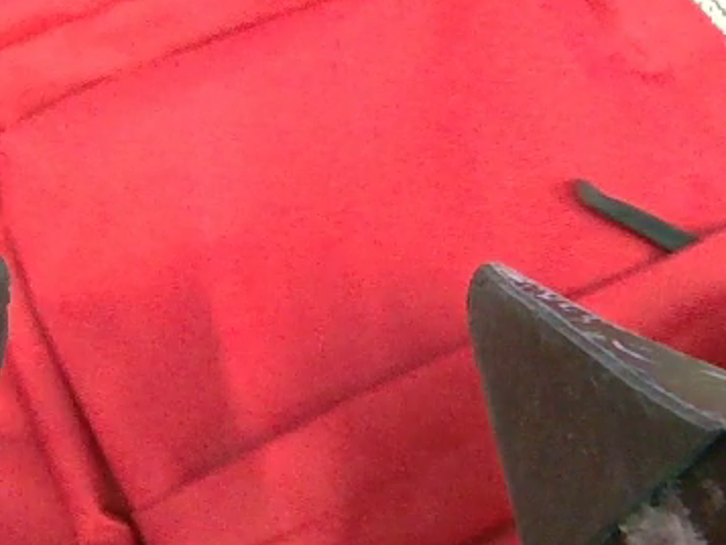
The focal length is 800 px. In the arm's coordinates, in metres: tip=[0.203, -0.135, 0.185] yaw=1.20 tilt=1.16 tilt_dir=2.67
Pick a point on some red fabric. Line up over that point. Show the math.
Red fabric: pixel (247, 137)
Going straight down, the gripper lands at: (140, 346)
Gap right in the image ≈ 0.037 m
Gap up in the image ≈ 0.082 m
Image right, in the arm's axes = (cos(yaw), sin(yaw)) = (cos(1.20), sin(1.20)) = (0.362, 0.932)
Image up, in the arm's axes = (-sin(yaw), cos(yaw)) = (-0.932, 0.362)
Move = gap right × image right + gap up × image up = 0.037 × (0.362, 0.932) + 0.082 × (-0.932, 0.362) = (-0.063, 0.064) m
Target = tip + move = (0.203, -0.135) + (-0.063, 0.064) = (0.140, -0.071) m
Distance to move = √((-0.063)² + 0.064²) = 0.090 m
Already lined up (within 0.02 m)? 0.090 ≥ 0.02, so no
